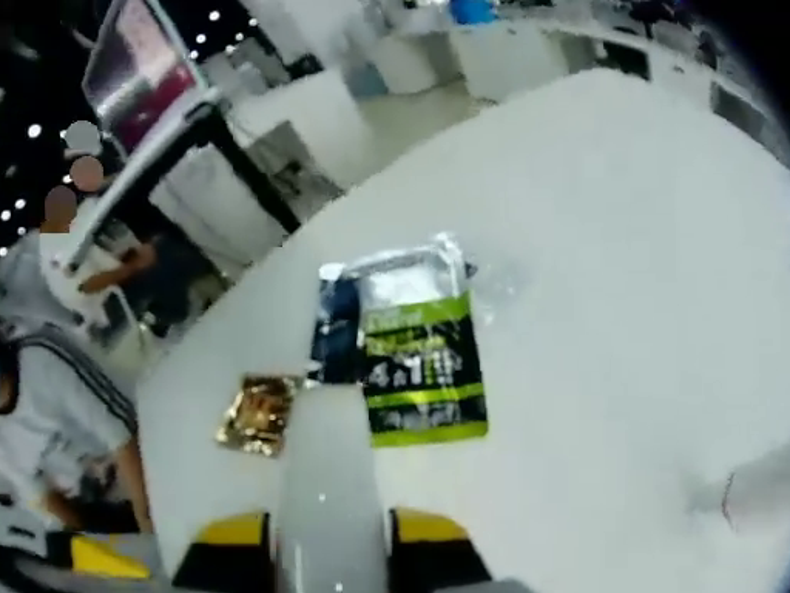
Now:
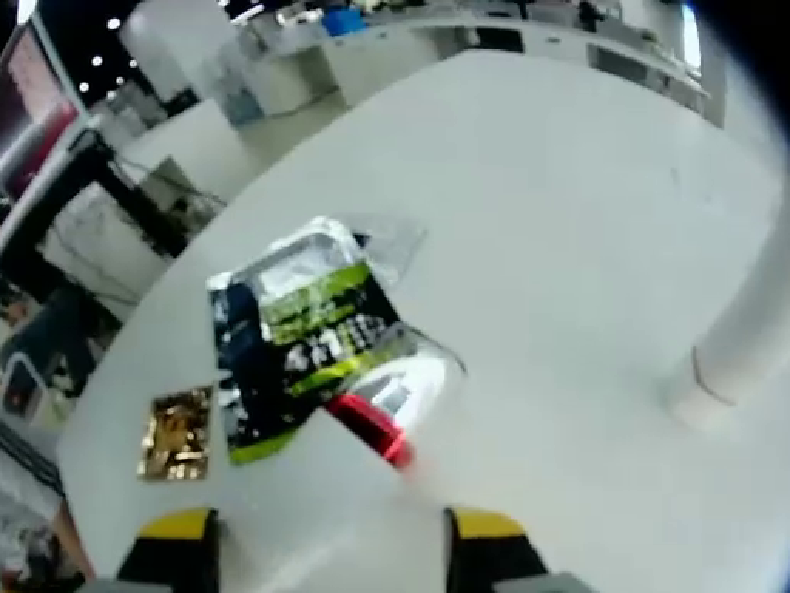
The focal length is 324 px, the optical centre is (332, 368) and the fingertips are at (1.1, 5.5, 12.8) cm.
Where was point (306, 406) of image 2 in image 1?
[380, 420]
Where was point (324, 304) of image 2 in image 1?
[421, 330]
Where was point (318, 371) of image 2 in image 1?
[394, 393]
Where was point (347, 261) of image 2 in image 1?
[453, 292]
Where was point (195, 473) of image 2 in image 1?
[269, 451]
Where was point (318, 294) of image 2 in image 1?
[418, 317]
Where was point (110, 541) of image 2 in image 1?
[175, 497]
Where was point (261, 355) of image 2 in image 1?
[351, 360]
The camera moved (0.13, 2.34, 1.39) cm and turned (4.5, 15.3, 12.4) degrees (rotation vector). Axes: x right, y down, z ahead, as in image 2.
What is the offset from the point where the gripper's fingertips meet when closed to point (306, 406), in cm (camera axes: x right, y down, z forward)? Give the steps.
Match in image 1: (380, 420)
Lens distortion: small
With the camera's turn undone = (380, 420) rotated by (-4.5, -15.3, -12.4) degrees = (307, 444)
Disparity in y = 444 - 406 = 38 px
Pixels from centre = 444 - 368 = 76 px
Depth = (focal length · move down - pixels from centre · move ahead) / disparity = (324 · 2.34 - 76 · 1.39) / 38 = (758.16 - 105.64) / 38 = 652.52 / 38 = 17.2 cm
Right of the camera = (x - centre x) · depth / focal length = (306 - 332) · 17.2 / 324 = -1.4 cm
Down from the camera = (y - centre y) · depth / focal length = (406 - 368) · 17.2 / 324 = 2.0 cm
From the fingertips = (right, down, depth) - fingertips = (-1.4, 2.0, 17.2) - (1.1, 5.5, 12.8) = (-2.5, -3.5, 4.4) cm
If I closed now, would that point be between the fingertips? no
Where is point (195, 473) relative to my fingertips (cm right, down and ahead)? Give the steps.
Match in image 1: (269, 451)
Lens distortion: too large to triangulate
Depth by eye ≈ 17.7 cm
Right of the camera ≈ -8.3 cm
Down from the camera ≈ 6.4 cm
From the fingertips = (right, down, depth) - fingertips = (-8.3, 6.4, 17.7) - (1.1, 5.5, 12.8) = (-9.4, 0.9, 4.9) cm
If I closed now, would that point be between the fingertips? no
